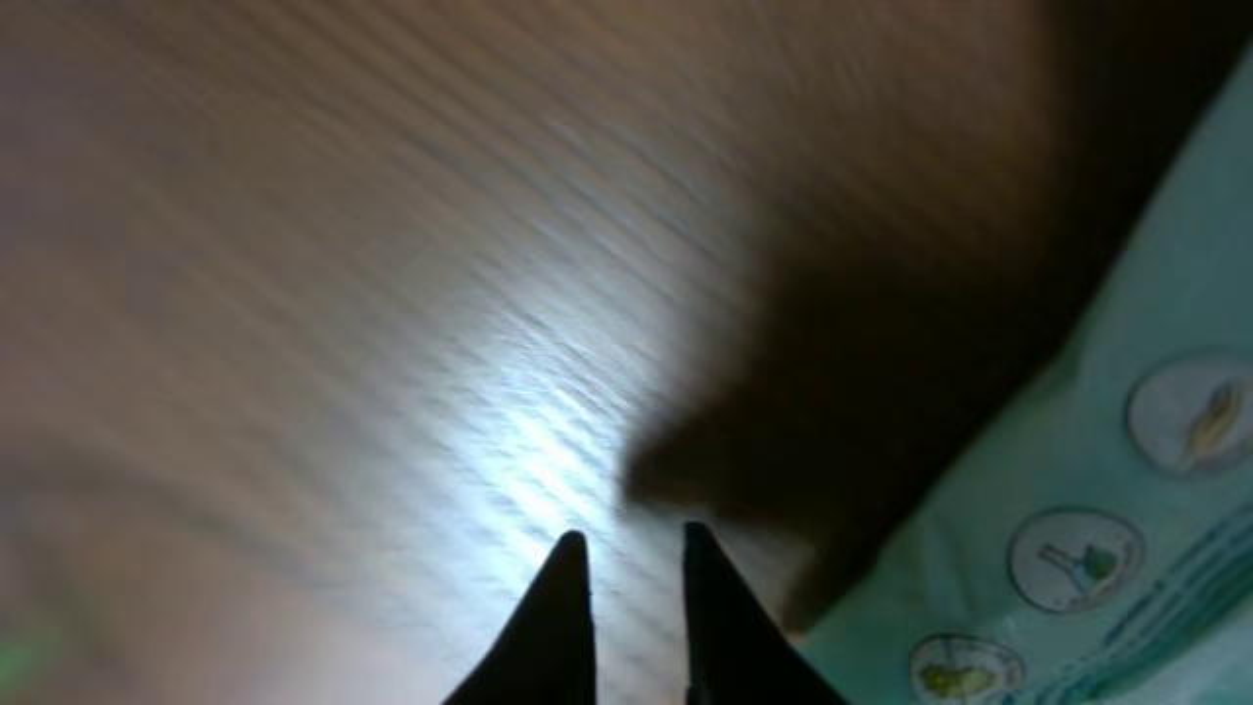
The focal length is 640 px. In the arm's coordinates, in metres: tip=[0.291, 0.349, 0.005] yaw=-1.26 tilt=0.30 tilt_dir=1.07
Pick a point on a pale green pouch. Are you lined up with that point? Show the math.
Pale green pouch: at (1054, 590)
Spot straight below the gripper: (638, 534)
Offset right in the picture ≈ 0.060 m
Offset up in the picture ≈ 0.003 m
Picture right, in the arm's axes = (cos(yaw), sin(yaw)) = (cos(-1.26), sin(-1.26)) = (0.306, -0.952)
Picture up, in the arm's axes = (-sin(yaw), cos(yaw)) = (0.952, 0.306)
Move = offset right × picture right + offset up × picture up = 0.060 × (0.306, -0.952) + 0.003 × (0.952, 0.306) = (0.021, -0.056) m
New position = tip + move = (0.291, 0.349) + (0.021, -0.056) = (0.312, 0.293) m
Length of the move = √(0.021² + (-0.056)²) = 0.060 m
Lined up (within 0.02 m)? 0.060 ≥ 0.02, so no
